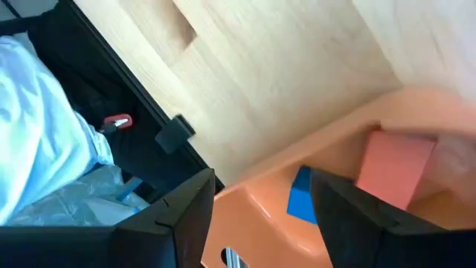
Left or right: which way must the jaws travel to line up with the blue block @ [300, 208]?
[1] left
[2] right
[2]
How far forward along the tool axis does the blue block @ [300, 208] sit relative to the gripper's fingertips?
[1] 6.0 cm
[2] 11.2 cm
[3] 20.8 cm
[1]
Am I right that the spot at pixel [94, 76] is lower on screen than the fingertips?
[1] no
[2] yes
[1]
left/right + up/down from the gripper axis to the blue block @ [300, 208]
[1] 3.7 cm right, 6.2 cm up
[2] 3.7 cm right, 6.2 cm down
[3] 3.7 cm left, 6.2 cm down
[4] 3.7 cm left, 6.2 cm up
[2]
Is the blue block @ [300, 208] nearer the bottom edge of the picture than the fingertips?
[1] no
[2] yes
[2]
